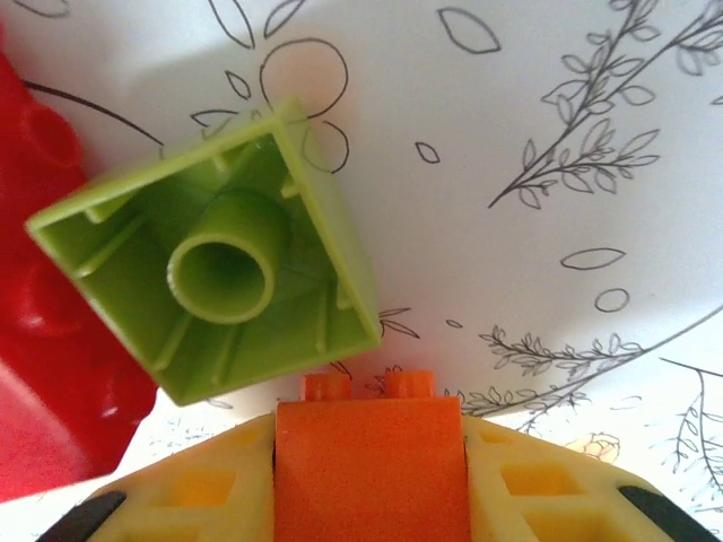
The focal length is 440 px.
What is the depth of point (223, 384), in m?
0.062
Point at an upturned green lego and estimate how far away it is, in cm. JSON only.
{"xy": [227, 282], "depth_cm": 6.2}
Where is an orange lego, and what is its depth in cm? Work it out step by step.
Location: (372, 470)
Endpoints: (273, 456), (465, 456)
Size in pixels = 465 - 273 = 192 px
True size ≈ 3.2 cm
Depth = focal length · true size / size in pixels = 440 · 3.2 / 192 = 7.3 cm
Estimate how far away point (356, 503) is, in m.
0.071
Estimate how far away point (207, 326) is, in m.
0.071
